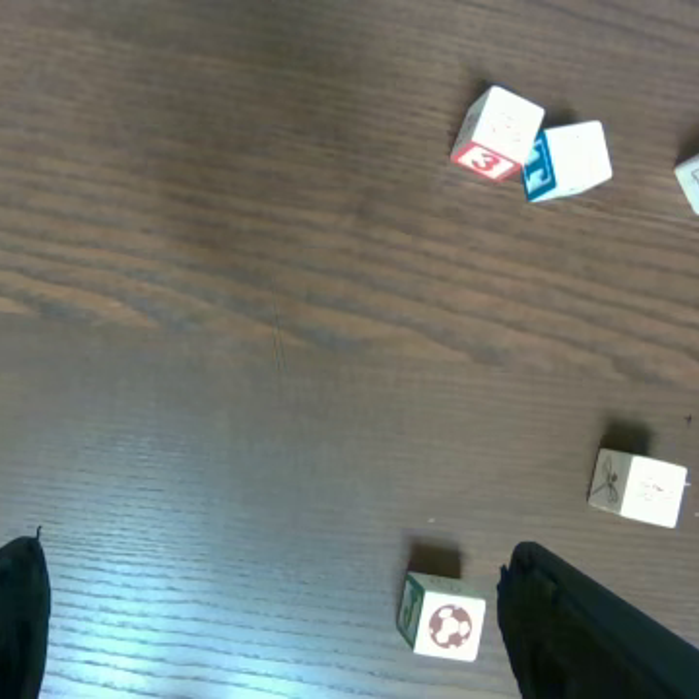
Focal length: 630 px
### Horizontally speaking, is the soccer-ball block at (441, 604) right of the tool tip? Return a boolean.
true

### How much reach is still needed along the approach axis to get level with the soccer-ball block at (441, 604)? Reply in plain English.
Along where the gripper points, the separation between its tips and the soccer-ball block at (441, 604) is 138 millimeters.

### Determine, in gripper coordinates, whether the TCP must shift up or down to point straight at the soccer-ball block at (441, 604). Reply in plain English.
To aim directly at the soccer-ball block at (441, 604), the end effector must shift, in its own frame, down.

